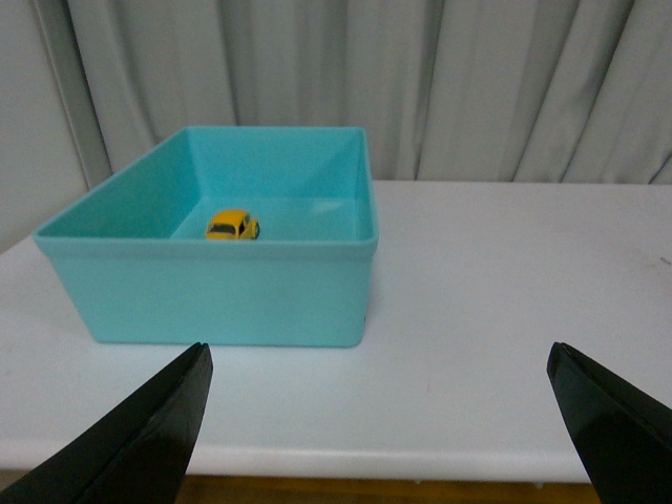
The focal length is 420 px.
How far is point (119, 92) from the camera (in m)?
0.60
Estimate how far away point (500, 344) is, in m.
0.37
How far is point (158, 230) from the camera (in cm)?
48.5
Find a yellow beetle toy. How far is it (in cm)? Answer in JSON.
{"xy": [232, 225], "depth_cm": 47.3}
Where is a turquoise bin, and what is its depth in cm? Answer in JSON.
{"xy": [226, 300], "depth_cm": 32.5}
